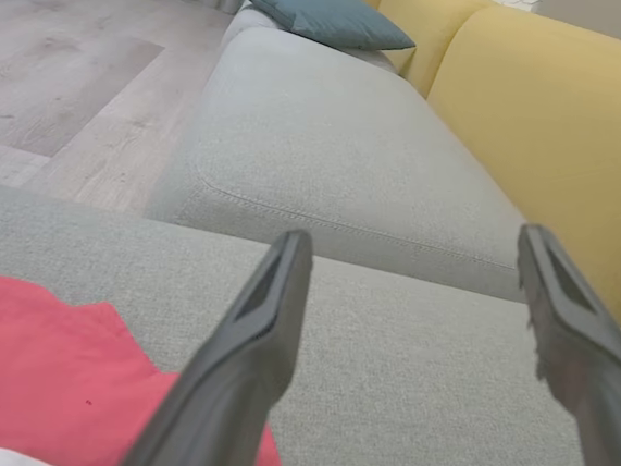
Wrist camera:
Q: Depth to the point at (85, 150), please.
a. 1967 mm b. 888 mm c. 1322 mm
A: c
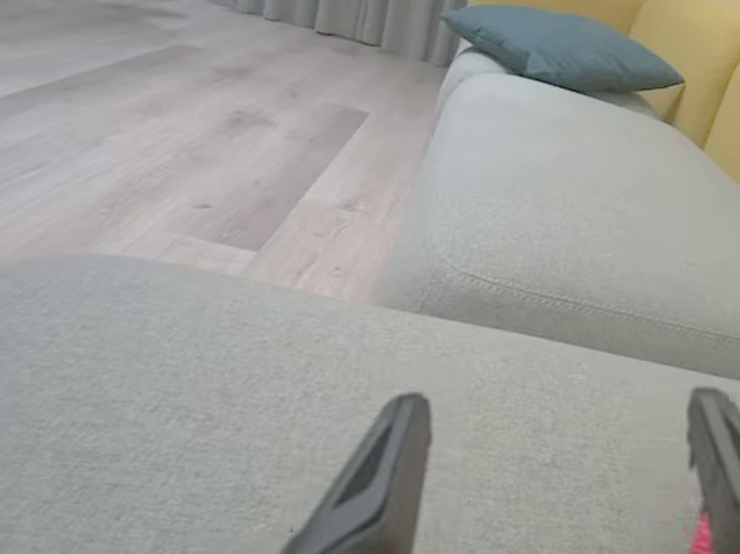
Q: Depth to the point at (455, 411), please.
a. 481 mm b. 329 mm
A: b
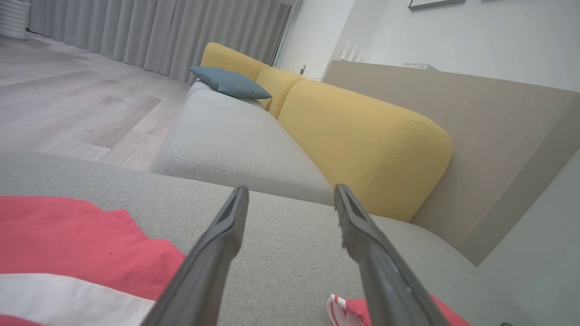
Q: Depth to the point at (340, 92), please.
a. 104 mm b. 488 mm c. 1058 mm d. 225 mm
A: c
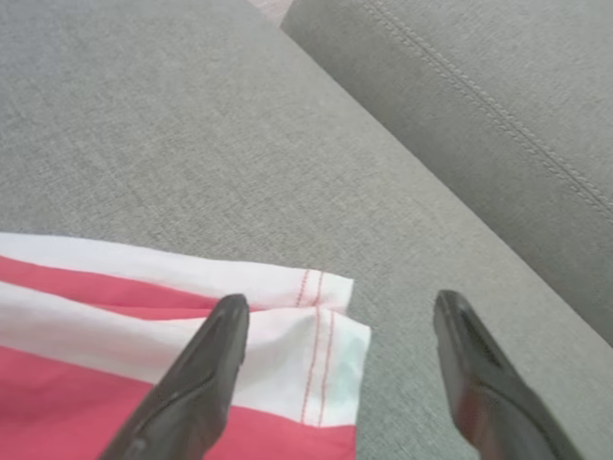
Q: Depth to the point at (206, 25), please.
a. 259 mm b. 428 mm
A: a
